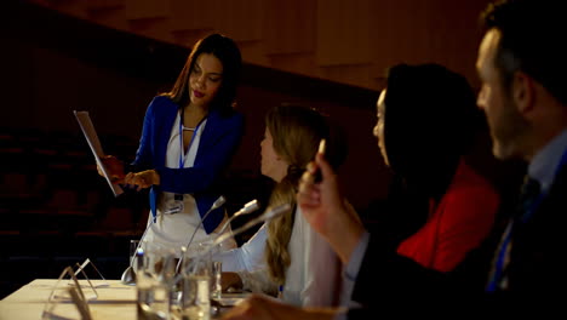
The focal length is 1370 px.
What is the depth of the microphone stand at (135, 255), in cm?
376.1
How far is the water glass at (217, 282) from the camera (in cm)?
340.6
